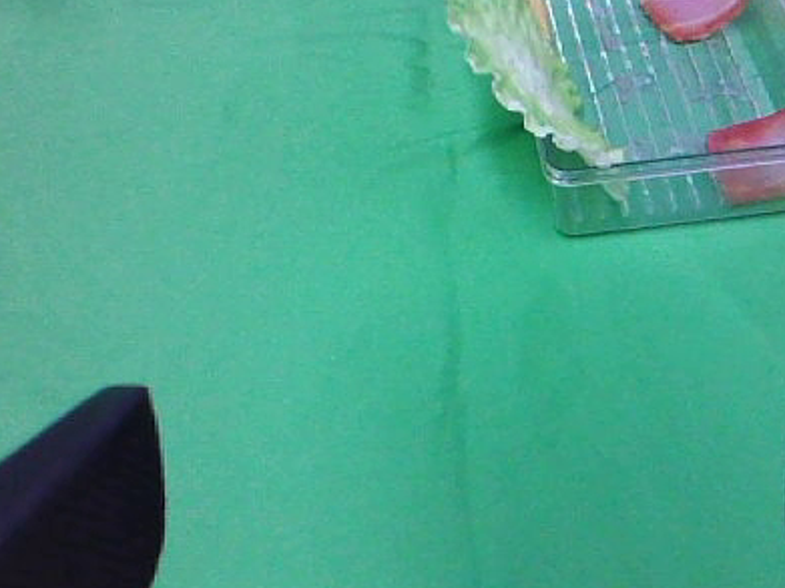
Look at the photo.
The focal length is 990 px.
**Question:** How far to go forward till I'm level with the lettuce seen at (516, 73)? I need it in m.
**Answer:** 0.306 m more.

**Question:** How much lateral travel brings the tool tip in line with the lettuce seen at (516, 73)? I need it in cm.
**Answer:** Probably 2.3 cm right.

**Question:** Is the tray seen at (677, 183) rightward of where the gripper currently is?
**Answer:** yep

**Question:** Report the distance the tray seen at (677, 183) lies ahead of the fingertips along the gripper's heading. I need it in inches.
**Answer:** Still 11.7 in.

